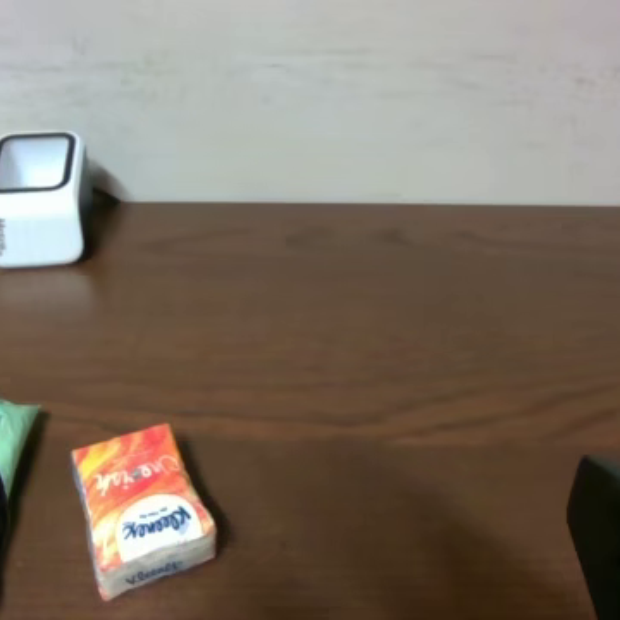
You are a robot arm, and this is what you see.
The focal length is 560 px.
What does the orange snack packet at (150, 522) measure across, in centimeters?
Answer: 4.7 centimeters
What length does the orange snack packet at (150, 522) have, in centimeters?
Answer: 6.9 centimeters
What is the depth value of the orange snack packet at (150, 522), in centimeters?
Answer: 24.2 centimeters
